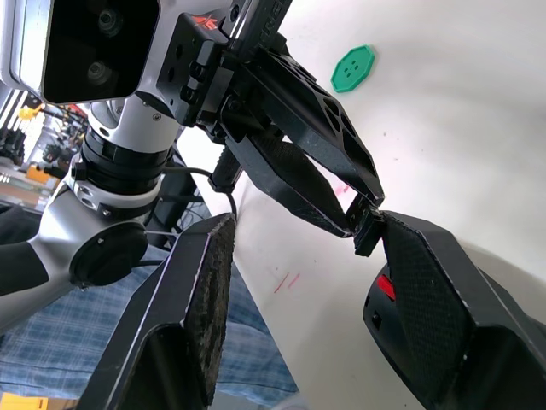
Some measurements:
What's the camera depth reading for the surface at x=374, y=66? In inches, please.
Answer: 11.7
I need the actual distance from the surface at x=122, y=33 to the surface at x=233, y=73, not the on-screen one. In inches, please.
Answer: 1.5
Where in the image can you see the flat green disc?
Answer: x=351, y=67
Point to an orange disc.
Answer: not visible
